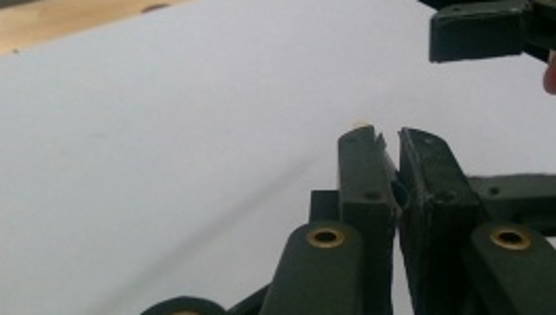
1. Give the depth of the spot at pixel column 497, row 301 relative to the camera. Round it. Reply in plain English.
Its depth is about 6 cm.
2. Which is nearer to the camera, would you say: the spot at pixel column 381, row 216 or the spot at pixel column 26, row 163? Reply in plain English.
The spot at pixel column 381, row 216, by the look of it.
3. Estimate the distance from the camera to the spot at pixel column 311, row 292. Round it. Reply in plain English.
That's 6 cm.
4. How far is the spot at pixel column 497, row 136 from me, looking through this camera? Round it. Reply in plain English.
Depth: 37 cm.
5. camera to the spot at pixel column 381, row 96 distance pls
Round it. Reply in plain English.
About 39 cm from the camera.
6. How far into the scene is the spot at pixel column 252, row 51, counting from the camera? Round it. Reply in plain English.
Roughly 42 cm from the viewpoint.
7. how far is the spot at pixel column 252, row 51 from the spot at pixel column 381, row 216 in real life
Round it. Reply in plain English.
~36 cm
